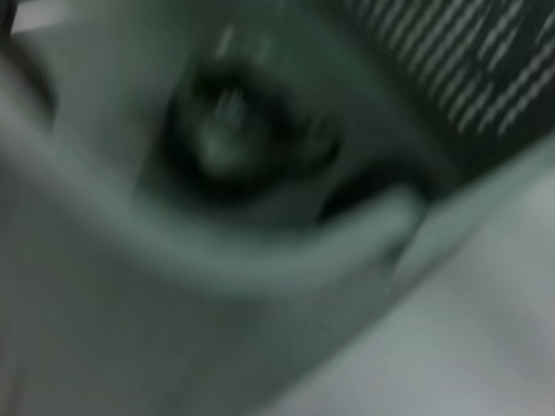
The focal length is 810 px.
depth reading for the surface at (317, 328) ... 0.30m.
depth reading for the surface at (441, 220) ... 0.25m.
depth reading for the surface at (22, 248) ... 0.21m.
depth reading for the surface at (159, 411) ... 0.26m.
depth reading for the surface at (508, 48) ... 0.47m.
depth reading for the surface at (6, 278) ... 0.22m.
